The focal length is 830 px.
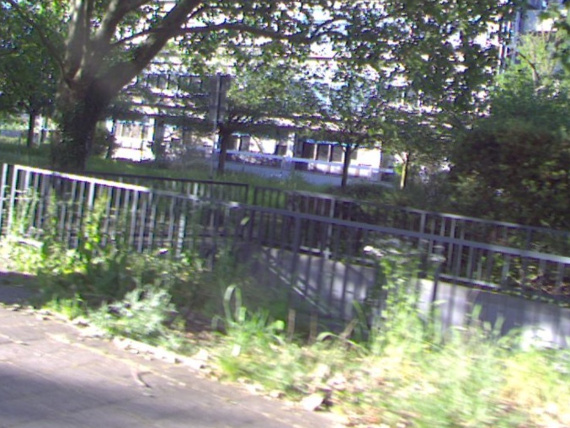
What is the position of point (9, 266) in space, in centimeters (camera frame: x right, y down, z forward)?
(-267, 49, 811)

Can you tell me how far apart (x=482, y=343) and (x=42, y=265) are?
5.66 metres

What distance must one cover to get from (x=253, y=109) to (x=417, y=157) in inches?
323

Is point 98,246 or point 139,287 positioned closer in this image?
point 139,287

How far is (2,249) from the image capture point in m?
9.44

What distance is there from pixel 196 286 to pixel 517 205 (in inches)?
243

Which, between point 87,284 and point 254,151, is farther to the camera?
point 254,151

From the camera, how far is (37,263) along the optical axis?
826 cm

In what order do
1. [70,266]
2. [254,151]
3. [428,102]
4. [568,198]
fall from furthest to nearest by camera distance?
[254,151] → [428,102] → [568,198] → [70,266]

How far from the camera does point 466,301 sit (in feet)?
35.3

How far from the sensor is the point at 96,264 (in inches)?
297

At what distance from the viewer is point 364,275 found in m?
11.8

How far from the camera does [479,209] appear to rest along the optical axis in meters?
12.5

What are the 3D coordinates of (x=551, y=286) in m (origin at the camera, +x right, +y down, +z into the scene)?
(3.60, 0.92, 11.23)

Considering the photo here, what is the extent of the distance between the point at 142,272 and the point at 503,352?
5023mm

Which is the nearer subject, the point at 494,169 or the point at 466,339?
the point at 466,339

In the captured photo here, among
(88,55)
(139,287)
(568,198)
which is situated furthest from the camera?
(88,55)

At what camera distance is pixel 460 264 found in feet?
39.0

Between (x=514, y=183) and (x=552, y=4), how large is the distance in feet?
8.16

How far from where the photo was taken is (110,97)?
1969 cm

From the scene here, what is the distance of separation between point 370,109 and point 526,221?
20530mm

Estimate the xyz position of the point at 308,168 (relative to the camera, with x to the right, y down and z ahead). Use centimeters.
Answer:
(174, -311, 5944)

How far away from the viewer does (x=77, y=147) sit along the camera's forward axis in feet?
64.1
